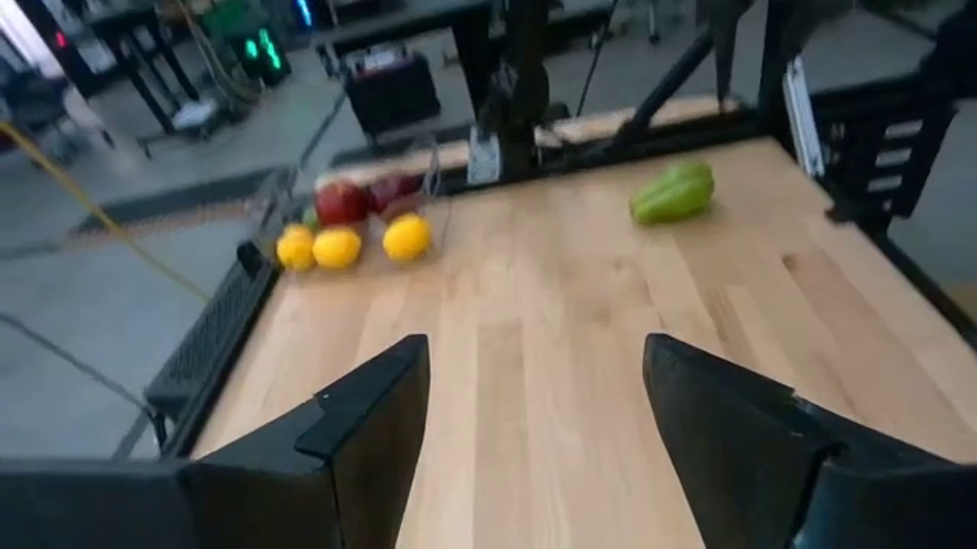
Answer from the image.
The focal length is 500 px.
- the red apple at (x=341, y=197), width
Tell me briefly.
- About 2.7 inches.
- Estimate the camera's range to the red apple at (x=341, y=197). Tell me briefly.
- Around 26.7 inches.
